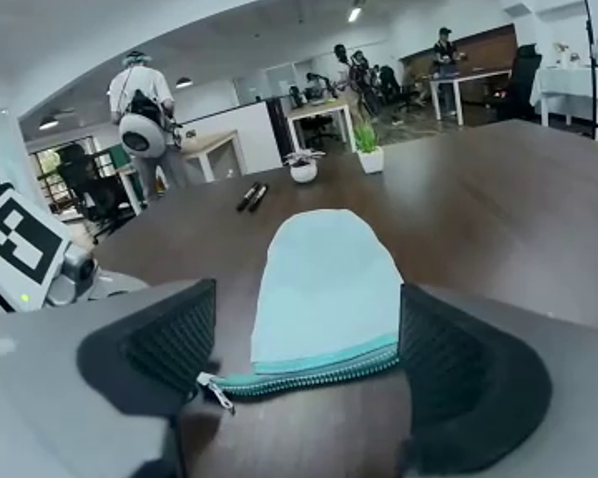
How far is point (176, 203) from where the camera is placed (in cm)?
70.1

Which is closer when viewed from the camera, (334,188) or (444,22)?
(334,188)

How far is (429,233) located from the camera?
0.314 meters

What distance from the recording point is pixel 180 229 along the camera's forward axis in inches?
20.77

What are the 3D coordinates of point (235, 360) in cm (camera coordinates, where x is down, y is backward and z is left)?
(11.6, -23.5, 5.8)

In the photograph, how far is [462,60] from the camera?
3003 millimetres

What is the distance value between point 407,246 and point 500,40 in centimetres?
429.8

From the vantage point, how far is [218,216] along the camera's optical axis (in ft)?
1.782

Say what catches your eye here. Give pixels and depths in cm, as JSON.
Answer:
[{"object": "teal zipper", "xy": [308, 372], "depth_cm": 20.1}]

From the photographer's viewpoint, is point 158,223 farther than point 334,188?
Yes

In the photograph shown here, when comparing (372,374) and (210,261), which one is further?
(210,261)

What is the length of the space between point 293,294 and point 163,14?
11.268 feet

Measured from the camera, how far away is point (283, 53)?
4.066 m

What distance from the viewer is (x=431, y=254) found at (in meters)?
0.282

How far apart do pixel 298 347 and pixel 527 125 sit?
799 millimetres

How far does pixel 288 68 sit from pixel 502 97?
3.898 m

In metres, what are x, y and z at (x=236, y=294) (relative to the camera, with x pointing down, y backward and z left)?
(0.070, -0.317, 0.076)

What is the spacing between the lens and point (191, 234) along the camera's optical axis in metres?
0.495
